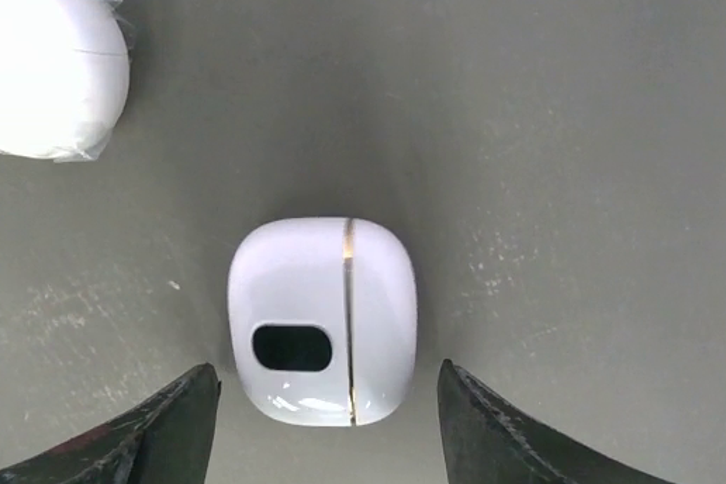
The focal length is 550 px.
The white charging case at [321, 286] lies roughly 1.5 inches from the fingertips.
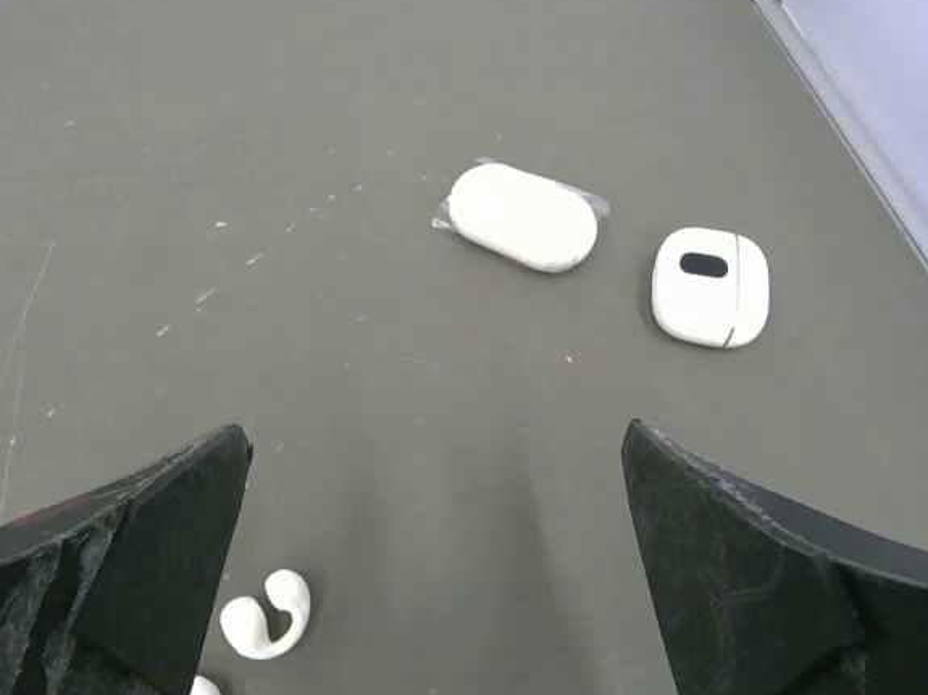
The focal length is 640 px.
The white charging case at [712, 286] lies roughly 6.0 inches from the fingertips.
